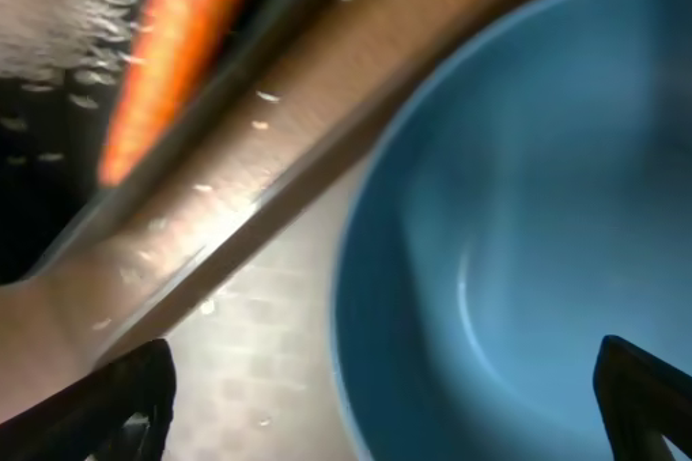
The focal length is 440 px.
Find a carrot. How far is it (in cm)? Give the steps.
Pixel: (193, 3)
Edges: (133, 50), (195, 86)
Apparent size = √((195 - 133)² + (86 - 50)²) = 72 px
Real size ≈ 2.6 cm
Depth = focal length · real size / apparent size = 440 · 2.6 / 72 = 15.9 cm
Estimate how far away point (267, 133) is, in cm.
18.2
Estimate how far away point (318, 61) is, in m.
0.18
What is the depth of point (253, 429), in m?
0.20
